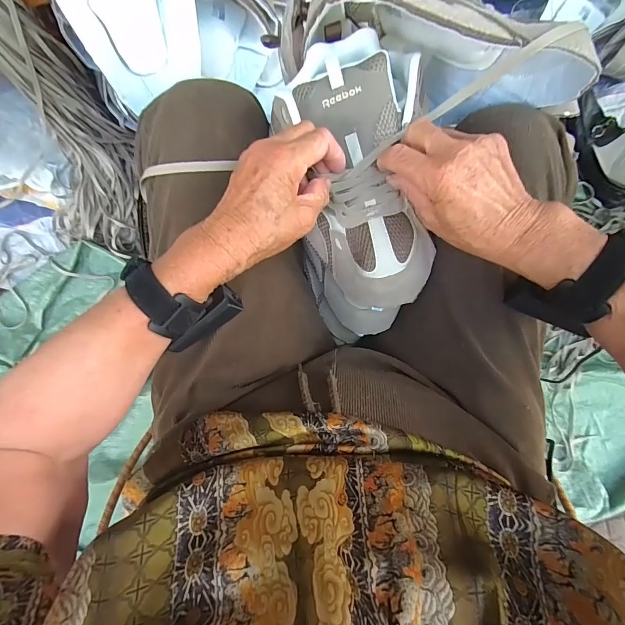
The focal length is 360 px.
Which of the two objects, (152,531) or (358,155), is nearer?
(152,531)

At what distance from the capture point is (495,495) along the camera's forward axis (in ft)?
0.716

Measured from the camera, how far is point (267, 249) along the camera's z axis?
264 mm

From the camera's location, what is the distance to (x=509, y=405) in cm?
31.6

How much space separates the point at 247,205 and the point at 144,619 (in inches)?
9.54

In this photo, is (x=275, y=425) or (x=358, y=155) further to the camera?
(x=358, y=155)

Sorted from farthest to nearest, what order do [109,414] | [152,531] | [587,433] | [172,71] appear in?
[587,433] > [172,71] > [109,414] > [152,531]

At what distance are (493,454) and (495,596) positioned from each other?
14.7cm

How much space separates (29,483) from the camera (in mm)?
209

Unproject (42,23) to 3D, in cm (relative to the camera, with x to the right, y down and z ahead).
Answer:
(-39.4, -42.2, 52.0)

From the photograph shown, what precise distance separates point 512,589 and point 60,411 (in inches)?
11.10

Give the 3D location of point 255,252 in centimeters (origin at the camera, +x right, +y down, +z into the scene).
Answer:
(-4.2, -4.4, 26.0)

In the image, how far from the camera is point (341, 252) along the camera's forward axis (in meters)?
0.349

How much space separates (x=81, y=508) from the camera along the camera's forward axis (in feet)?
0.862

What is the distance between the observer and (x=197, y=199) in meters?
0.325

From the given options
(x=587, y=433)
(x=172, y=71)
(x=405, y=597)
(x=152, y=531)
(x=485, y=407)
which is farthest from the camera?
(x=587, y=433)

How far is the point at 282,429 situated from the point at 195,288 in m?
0.122

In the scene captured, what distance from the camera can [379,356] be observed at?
13.59 inches

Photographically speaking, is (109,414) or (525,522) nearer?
(525,522)

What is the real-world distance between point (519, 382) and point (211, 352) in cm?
28.6

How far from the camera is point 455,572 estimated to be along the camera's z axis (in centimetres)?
17.4

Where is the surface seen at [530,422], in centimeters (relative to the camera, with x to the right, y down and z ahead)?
(19.8, 10.0, 32.3)
